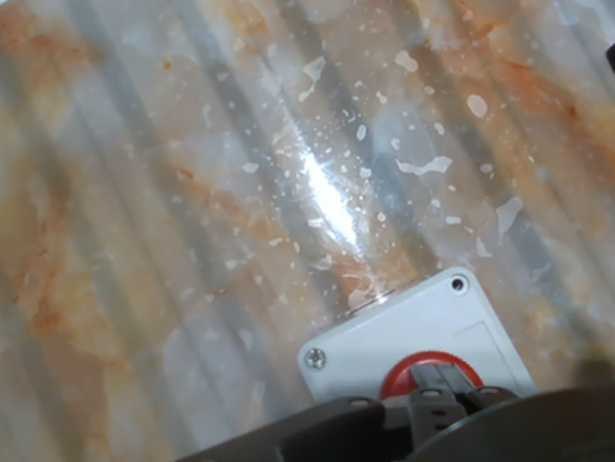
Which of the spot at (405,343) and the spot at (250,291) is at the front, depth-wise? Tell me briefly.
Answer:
The spot at (405,343), it seems.
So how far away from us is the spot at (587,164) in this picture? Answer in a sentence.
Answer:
I'd estimate 12.3 inches.
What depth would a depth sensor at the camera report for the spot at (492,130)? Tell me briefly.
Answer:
Somewhere near 12.5 inches.
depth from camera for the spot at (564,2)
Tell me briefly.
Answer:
Somewhere near 12.6 inches.
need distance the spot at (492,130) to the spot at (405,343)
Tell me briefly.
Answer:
Roughly 5.0 inches in a straight line.
